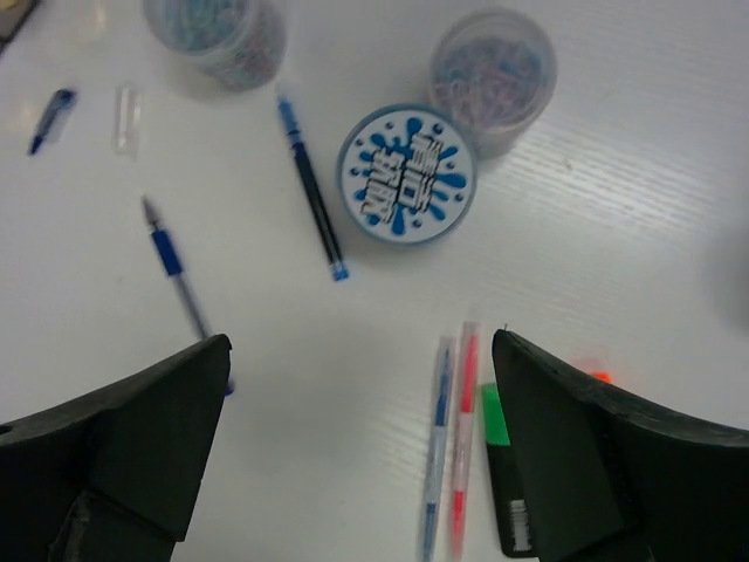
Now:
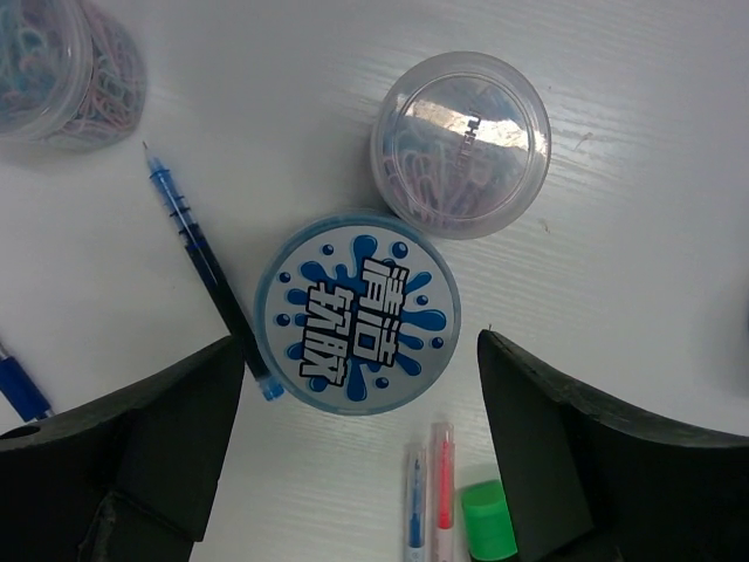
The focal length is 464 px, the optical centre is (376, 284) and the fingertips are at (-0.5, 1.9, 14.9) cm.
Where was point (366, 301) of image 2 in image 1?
[411, 163]
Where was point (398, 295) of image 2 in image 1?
[434, 161]
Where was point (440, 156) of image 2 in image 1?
[477, 83]
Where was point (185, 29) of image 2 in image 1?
[316, 12]
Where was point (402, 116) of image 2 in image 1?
[450, 52]
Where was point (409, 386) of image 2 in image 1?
[436, 228]
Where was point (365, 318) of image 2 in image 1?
[409, 175]
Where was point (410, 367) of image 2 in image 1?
[438, 213]
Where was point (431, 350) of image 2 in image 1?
[454, 202]
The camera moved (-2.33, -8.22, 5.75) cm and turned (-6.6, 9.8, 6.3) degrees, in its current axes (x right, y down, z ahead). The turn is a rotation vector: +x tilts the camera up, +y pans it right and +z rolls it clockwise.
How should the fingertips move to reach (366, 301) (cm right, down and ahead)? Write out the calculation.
Match in image 1: (411, 163)
Lens distortion: small
Corrected for the turn = (411, 163) rotated by (6.6, -9.8, -6.3) degrees = (314, 104)
Disparity in y = 104 - 301 = -197 px
Pixels from centre = 104 - 284 = -180 px
Depth = (focal length * move down - pixels from centre * move ahead) / disparity = (464 * (-8.22) - (-180) * 5.75) / (-197) = (-3814.08 - (-1035)) / (-197) = -2779.08 / (-197) = 14.1 cm
Right of the camera = (x - centre x) * depth / focal length = (366 - 376) * 14.1 / 464 = -0.3 cm
Down from the camera = (y - centre y) * depth / focal length = (301 - 284) * 14.1 / 464 = 0.5 cm
Offset = (right, down, depth) - fingertips = (-0.3, 0.5, 14.1) - (-0.5, 1.9, 14.9) = (0.2, -1.4, -0.8) cm
If I closed now, would that point be between the fingertips? maybe
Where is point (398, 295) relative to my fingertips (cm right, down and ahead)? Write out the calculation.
Match in image 1: (434, 161)
Lens distortion: small
Corrected for the turn = (434, 161) rotated by (6.6, -9.8, -6.3) degrees = (338, 101)
Disparity in y = 101 - 295 = -194 px
Pixels from centre = 101 - 284 = -183 px
Depth = (focal length * move down - pixels from centre * move ahead) / disparity = (464 * (-8.22) - (-183) * 5.75) / (-194) = (-3814.08 - (-1052.25)) / (-194) = -2761.83 / (-194) = 14.2 cm
Right of the camera = (x - centre x) * depth / focal length = (398 - 376) * 14.2 / 464 = 0.7 cm
Down from the camera = (y - centre y) * depth / focal length = (295 - 284) * 14.2 / 464 = 0.3 cm
Offset = (right, down, depth) - fingertips = (0.7, 0.3, 14.2) - (-0.5, 1.9, 14.9) = (1.2, -1.6, -0.7) cm
If I closed now, would that point be between the fingertips? maybe
